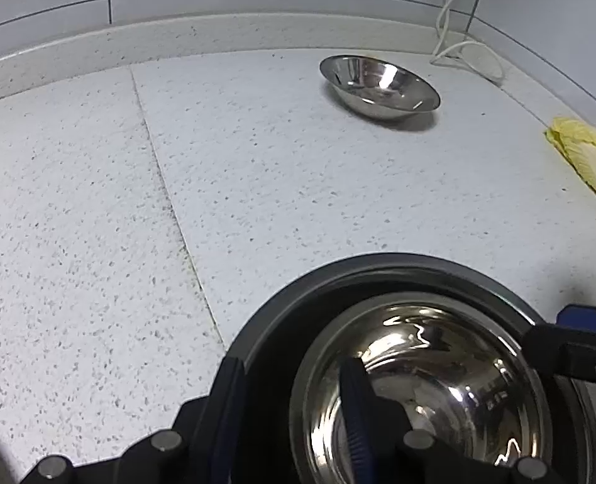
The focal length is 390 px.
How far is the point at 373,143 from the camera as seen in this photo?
33.2 centimetres

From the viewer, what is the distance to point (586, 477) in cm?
10.8

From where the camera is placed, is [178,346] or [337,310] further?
[178,346]

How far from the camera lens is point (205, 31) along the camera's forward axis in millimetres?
396

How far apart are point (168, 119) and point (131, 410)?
24.3cm

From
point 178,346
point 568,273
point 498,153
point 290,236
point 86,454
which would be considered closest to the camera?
point 86,454

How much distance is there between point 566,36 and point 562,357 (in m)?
0.558

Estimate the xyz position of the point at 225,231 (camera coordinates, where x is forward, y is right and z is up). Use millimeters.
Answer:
(235, -44, 7)

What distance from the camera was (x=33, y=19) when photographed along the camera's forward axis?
0.290 m

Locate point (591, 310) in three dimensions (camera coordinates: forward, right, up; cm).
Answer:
(12.8, 12.6, -2.7)

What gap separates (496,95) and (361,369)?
0.570 metres

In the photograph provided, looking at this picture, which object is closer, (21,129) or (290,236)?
(290,236)

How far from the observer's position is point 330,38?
1.563ft

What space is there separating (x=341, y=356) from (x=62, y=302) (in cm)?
15.1

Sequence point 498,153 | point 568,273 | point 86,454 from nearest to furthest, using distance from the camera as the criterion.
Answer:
point 86,454 → point 568,273 → point 498,153

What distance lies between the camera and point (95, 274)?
0.198 meters

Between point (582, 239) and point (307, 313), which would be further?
point (582, 239)

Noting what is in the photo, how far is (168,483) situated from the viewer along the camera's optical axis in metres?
0.064

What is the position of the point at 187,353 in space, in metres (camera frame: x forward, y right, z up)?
(0.178, -0.054, -0.054)

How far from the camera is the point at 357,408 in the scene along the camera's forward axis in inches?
3.50

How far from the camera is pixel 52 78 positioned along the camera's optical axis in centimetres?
34.0

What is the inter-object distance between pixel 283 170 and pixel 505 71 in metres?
0.486

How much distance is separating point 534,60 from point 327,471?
63.7 cm
